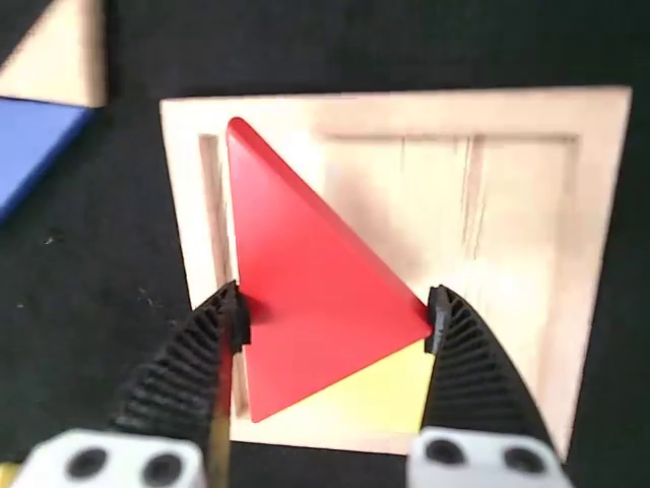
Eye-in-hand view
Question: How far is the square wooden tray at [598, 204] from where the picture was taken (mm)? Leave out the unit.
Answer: 131

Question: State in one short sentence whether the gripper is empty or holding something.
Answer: The gripper is holding a triangular piece.

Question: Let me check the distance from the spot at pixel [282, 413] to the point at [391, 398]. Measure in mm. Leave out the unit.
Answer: 42

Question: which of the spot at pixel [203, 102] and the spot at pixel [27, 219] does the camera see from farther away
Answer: spot at pixel [27, 219]

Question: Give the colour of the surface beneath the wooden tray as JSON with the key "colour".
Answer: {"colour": "black"}

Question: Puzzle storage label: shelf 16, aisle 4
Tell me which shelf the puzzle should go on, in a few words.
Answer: Shelf 16

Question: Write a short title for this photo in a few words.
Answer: Gripper holding a red triangle

